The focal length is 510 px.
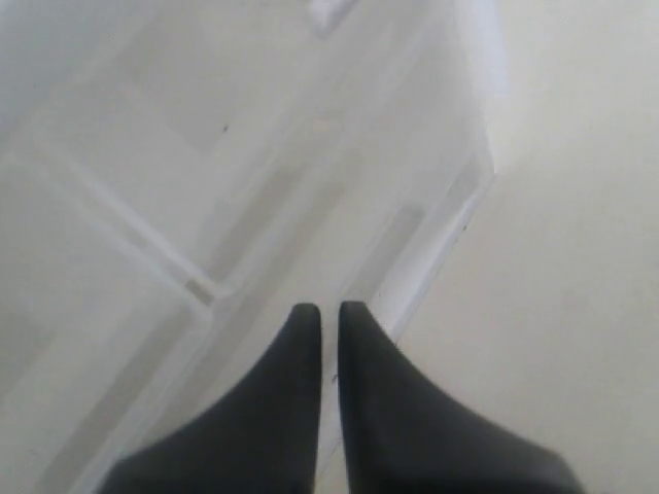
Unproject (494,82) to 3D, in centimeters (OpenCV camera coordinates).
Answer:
(12.3, -10.4, 37.7)

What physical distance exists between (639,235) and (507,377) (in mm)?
104

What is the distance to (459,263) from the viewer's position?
1.000 feet

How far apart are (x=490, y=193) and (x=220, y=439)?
286 mm

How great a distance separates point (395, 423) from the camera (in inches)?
2.83

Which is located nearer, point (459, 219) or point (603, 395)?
point (603, 395)

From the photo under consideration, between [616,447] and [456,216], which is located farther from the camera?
[456,216]

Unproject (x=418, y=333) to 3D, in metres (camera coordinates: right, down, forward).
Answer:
(0.052, 0.063, 0.290)

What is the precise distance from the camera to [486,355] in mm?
267

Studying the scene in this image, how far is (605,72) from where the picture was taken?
339 millimetres

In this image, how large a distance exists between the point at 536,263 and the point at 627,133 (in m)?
0.102

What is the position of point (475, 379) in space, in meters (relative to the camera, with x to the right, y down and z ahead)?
(0.076, 0.080, 0.263)

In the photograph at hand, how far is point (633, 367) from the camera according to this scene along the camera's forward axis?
9.30 inches

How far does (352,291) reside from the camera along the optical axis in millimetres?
324

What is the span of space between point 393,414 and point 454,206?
269mm

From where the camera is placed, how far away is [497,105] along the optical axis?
36.3 centimetres

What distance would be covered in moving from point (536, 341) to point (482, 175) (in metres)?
0.118

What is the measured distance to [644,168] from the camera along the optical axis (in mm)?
290

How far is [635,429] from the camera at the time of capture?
8.75 inches

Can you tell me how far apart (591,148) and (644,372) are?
138 mm
